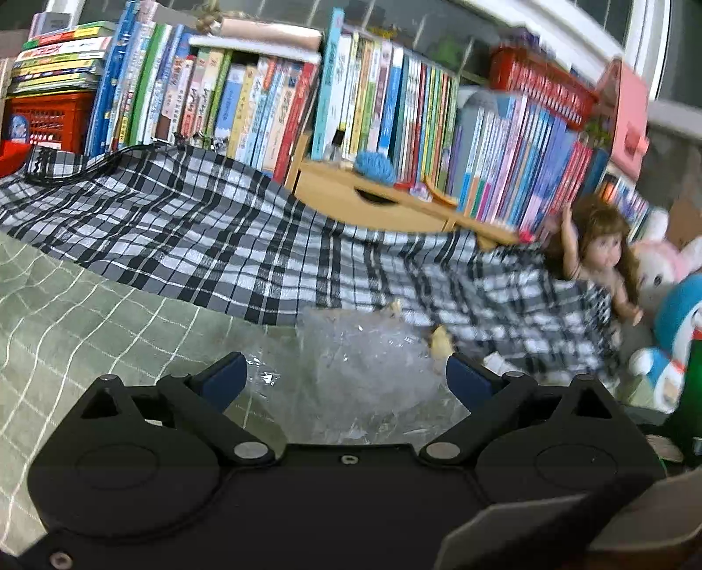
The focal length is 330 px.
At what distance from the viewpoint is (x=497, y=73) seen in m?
0.464

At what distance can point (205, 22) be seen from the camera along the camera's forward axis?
0.375 metres

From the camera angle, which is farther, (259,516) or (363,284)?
(363,284)

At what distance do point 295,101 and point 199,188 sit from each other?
7.24 inches

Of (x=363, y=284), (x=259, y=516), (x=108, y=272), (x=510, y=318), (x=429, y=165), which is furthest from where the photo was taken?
(x=429, y=165)

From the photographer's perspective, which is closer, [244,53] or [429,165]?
[244,53]

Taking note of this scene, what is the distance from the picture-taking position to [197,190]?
425mm

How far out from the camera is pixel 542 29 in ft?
1.526

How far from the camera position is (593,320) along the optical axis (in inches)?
16.30

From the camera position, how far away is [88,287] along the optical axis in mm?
205

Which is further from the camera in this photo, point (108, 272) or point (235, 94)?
point (235, 94)

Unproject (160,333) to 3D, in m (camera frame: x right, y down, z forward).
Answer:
(-0.136, 0.041, 0.206)

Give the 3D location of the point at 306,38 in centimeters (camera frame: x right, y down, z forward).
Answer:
(-6.3, -35.1, 38.9)

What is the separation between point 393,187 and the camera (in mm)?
482

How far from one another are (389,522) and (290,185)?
0.458m

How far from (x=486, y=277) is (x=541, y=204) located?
193mm

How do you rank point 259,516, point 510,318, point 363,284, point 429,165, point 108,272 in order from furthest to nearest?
point 429,165, point 510,318, point 363,284, point 108,272, point 259,516

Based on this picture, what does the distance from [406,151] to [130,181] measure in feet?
1.434

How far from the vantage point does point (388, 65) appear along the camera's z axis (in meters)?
0.432

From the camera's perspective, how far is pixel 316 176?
460 mm

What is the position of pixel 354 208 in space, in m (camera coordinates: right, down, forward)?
(0.008, -0.099, 0.470)

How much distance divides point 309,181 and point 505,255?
0.343 meters

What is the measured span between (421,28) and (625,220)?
58.2 centimetres
